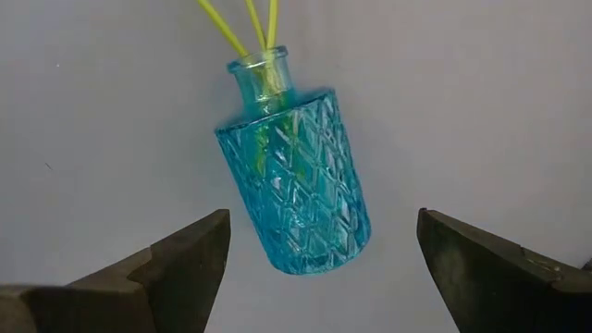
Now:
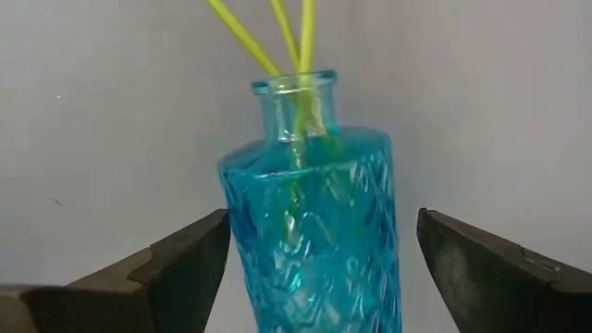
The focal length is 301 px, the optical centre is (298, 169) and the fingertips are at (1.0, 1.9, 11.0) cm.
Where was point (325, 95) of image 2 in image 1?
[282, 65]
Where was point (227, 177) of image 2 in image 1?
[222, 133]
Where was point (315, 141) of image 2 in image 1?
[281, 96]
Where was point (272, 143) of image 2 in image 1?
[250, 104]
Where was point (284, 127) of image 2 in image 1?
[257, 91]
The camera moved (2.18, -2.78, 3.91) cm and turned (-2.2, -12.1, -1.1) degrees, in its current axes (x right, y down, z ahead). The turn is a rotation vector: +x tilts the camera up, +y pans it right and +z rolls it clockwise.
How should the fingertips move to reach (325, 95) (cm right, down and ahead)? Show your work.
Match in image 1: (282, 65)
Lens distortion: small
With the camera's turn undone = (282, 65) rotated by (2.2, 12.1, 1.1) degrees = (348, 51)
Shift in y = 51 − 95 = -44 px
Pixels from centre = 51 − 169 = -118 px
Depth = (focal length × move down − pixels from centre × move ahead) ÷ shift = (301 × (-2.78) − (-118) × 3.91) ÷ (-44) = (-836.78 − (-461.38)) ÷ (-44) = -375.4 ÷ (-44) = 8.5 cm
Right of the camera = (x − centre x) × depth ÷ focal length = (325 − 298) × 8.5 ÷ 301 = 0.8 cm
Down from the camera = (y − centre y) × depth ÷ focal length = (95 − 169) × 8.5 ÷ 301 = -2.1 cm
Offset = (right, down, depth) − fingertips = (0.8, -2.1, 8.5) − (1.0, 1.9, 11.0) = (-0.2, -4.0, -2.5) cm
Is that point where the fingertips would close? no
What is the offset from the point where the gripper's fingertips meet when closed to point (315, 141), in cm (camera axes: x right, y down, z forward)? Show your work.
Match in image 1: (281, 96)
Lens distortion: small
With the camera's turn undone = (281, 96) rotated by (2.2, 12.1, 1.1) degrees = (347, 83)
Shift in y = 83 − 141 = -58 px
Pixels from centre = 83 − 169 = -86 px
Depth = (focal length × move down − pixels from centre × move ahead) ÷ shift = (301 × (-2.78) − (-86) × 3.91) ÷ (-58) = (-836.78 − (-336.26)) ÷ (-58) = -500.52 ÷ (-58) = 8.6 cm
Right of the camera = (x − centre x) × depth ÷ focal length = (315 − 298) × 8.6 ÷ 301 = 0.5 cm
Down from the camera = (y − centre y) × depth ÷ focal length = (141 − 169) × 8.6 ÷ 301 = -0.8 cm
Offset = (right, down, depth) − fingertips = (0.5, -0.8, 8.6) − (1.0, 1.9, 11.0) = (-0.5, -2.7, -2.4) cm
Is that point where the fingertips would close? no
